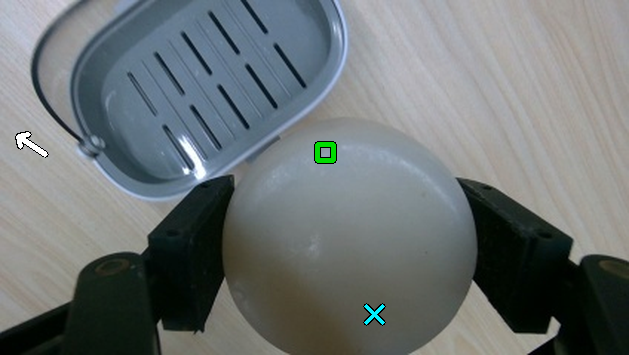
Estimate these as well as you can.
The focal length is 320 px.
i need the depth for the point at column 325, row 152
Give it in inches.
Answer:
The depth is 2.9 in.
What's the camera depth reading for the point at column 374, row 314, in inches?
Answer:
Close to 3.1 in.
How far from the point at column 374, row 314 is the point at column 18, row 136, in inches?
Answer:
Just about 8.6 in.
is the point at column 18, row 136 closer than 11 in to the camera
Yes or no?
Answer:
yes
